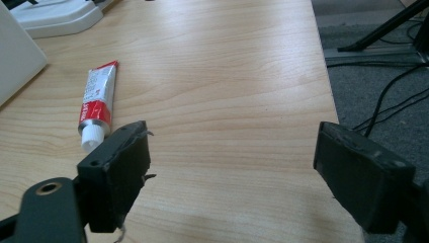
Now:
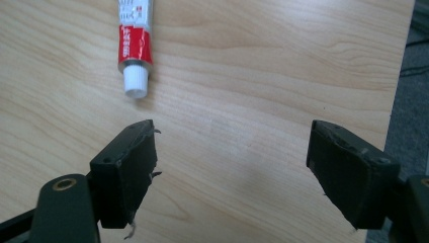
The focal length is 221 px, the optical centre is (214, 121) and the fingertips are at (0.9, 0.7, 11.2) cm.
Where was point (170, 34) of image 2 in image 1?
[127, 103]
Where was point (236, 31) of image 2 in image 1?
[178, 85]
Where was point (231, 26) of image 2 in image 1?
[174, 83]
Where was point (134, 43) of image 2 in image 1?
[90, 110]
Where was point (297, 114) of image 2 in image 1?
[243, 122]
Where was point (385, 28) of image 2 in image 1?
[300, 43]
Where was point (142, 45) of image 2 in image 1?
[98, 110]
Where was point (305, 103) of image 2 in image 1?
[247, 112]
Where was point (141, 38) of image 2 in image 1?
[96, 106]
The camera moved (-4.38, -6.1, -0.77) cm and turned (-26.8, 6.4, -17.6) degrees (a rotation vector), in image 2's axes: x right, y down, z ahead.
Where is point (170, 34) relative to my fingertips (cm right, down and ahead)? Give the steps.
Match in image 1: (127, 103)
Lens distortion: small
Corrected for the turn = (127, 103) rotated by (26.8, -6.4, 17.6) degrees = (106, -58)
Parallax in y = -58 - 34 = -92 px
Pixels from centre = -58 - 121 = -179 px
Depth = (focal length * move down - pixels from centre * move ahead) / parallax = (221 * (-6.1) - (-179) * (-0.77)) / (-92) = (-1348.1 - 137.83) / (-92) = -1485.93 / (-92) = 16.2 cm
Right of the camera = (x - centre x) * depth / focal length = (170 - 214) * 16.2 / 221 = -3.2 cm
Down from the camera = (y - centre y) * depth / focal length = (34 - 121) * 16.2 / 221 = -6.4 cm
From the fingertips = (right, down, depth) - fingertips = (-3.2, -6.4, 16.2) - (0.9, 0.7, 11.2) = (-4.1, -7.1, 5.0) cm
Between the fingers? no
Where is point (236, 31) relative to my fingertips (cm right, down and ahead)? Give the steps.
Match in image 1: (178, 85)
Lens distortion: small
Corrected for the turn = (178, 85) rotated by (26.8, -6.4, 17.6) degrees = (175, -58)
Parallax in y = -58 - 31 = -89 px
Pixels from centre = -58 - 121 = -179 px
Depth = (focal length * move down - pixels from centre * move ahead) / parallax = (221 * (-6.1) - (-179) * (-0.77)) / (-89) = (-1348.1 - 137.83) / (-89) = -1485.93 / (-89) = 16.7 cm
Right of the camera = (x - centre x) * depth / focal length = (236 - 214) * 16.7 / 221 = 1.7 cm
Down from the camera = (y - centre y) * depth / focal length = (31 - 121) * 16.7 / 221 = -6.8 cm
From the fingertips = (right, down, depth) - fingertips = (1.7, -6.8, 16.7) - (0.9, 0.7, 11.2) = (0.8, -7.5, 5.5) cm
Between the fingers? no
